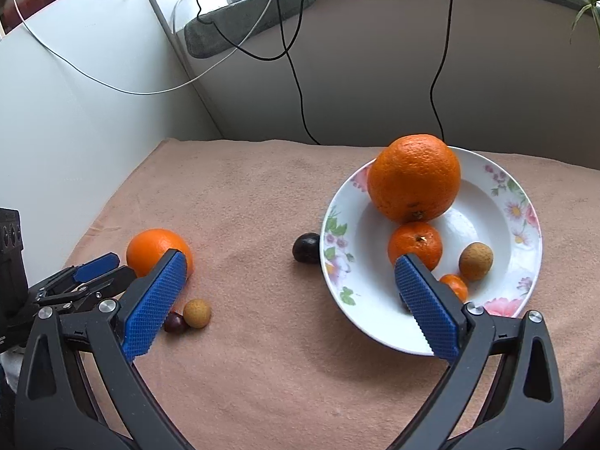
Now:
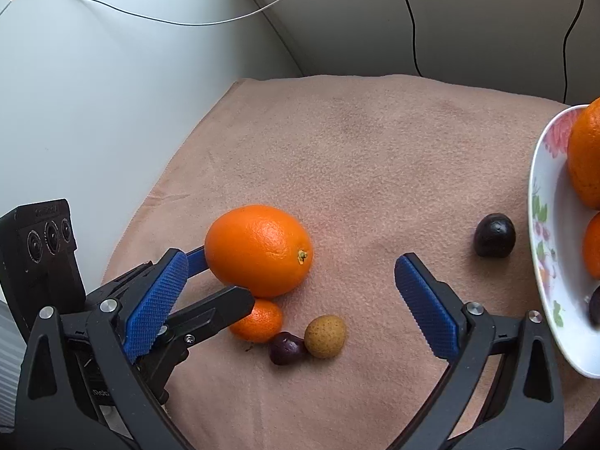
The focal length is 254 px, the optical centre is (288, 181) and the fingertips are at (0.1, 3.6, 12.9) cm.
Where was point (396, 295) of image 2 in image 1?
[244, 288]
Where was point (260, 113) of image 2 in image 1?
[175, 168]
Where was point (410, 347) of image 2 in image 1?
[251, 322]
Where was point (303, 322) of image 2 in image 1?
[183, 304]
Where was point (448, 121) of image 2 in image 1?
[296, 173]
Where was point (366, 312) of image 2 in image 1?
[224, 299]
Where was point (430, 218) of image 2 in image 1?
[267, 239]
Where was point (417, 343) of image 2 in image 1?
[256, 319]
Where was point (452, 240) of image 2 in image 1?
[280, 252]
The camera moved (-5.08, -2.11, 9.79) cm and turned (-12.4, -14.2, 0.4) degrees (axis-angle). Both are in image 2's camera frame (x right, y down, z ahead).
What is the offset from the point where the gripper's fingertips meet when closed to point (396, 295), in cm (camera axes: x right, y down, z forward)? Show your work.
In image 1: (244, 288)
Lens distortion: too large to triangulate
Estimated depth ≈ 13.2 cm
Right of the camera ≈ 6.5 cm
Down from the camera ≈ 6.9 cm
From the fingertips = (right, down, depth) − fingertips = (6.5, 6.9, 13.2) − (0.1, 3.6, 12.9) = (6.4, 3.3, 0.3) cm
Between the fingers? no
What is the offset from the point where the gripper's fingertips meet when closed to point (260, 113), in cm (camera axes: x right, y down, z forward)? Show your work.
In image 1: (175, 168)
Lens distortion: too large to triangulate
Estimated depth ≈ 31.4 cm
Right of the camera ≈ -3.6 cm
Down from the camera ≈ -8.6 cm
From the fingertips = (right, down, depth) − fingertips = (-3.6, -8.6, 31.4) − (0.1, 3.6, 12.9) = (-3.7, -12.2, 18.5) cm
Between the fingers? no
